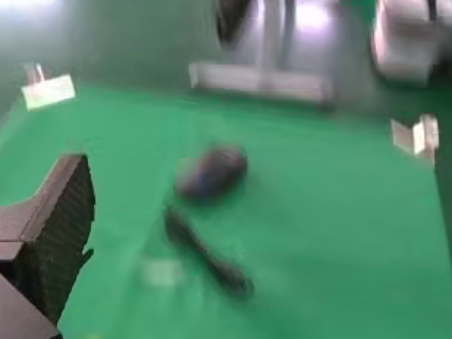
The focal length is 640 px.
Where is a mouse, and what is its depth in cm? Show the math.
Pixel: (216, 170)
Opposite edges: (180, 196), (243, 154)
Size in pixels = √((243 − 180)² + (196 − 154)²) = 76 px
Real size ≈ 8.0 cm
Depth = focal length × real size ÷ size in pixels = 640 × 8.0 ÷ 76 = 67.4 cm
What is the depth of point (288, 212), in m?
0.641
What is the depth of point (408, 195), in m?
0.662
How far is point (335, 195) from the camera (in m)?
0.659
